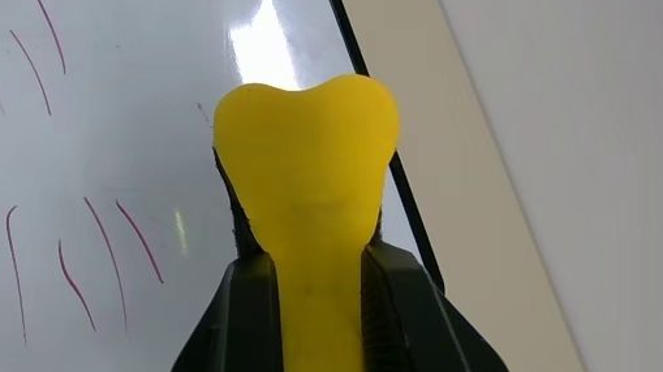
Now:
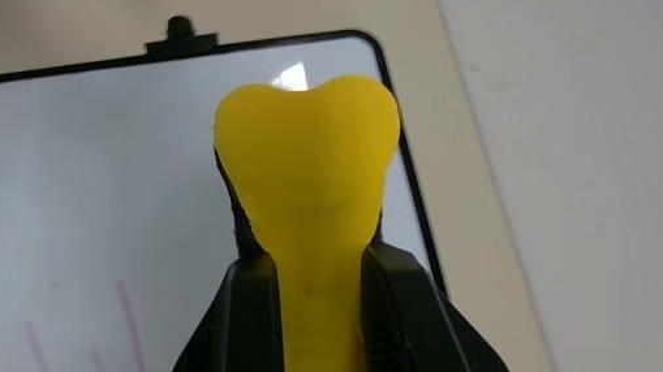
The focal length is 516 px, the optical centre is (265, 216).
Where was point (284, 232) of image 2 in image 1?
moved
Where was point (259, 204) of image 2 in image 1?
moved
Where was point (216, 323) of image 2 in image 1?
on the gripper
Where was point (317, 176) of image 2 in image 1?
moved
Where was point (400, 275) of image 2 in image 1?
on the gripper
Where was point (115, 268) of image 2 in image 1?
out of view
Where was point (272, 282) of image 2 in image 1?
on the gripper
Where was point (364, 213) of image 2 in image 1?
moved
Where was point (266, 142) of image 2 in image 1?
moved
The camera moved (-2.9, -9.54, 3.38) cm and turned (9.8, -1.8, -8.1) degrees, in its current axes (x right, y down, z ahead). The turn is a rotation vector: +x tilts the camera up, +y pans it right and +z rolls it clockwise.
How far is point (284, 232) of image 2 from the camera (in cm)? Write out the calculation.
In image 1: it moved, so can't triangulate
Depth by eye ≈ 9.6 cm
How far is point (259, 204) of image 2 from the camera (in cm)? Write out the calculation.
In image 1: it moved, so can't triangulate
Depth by eye ≈ 9.8 cm
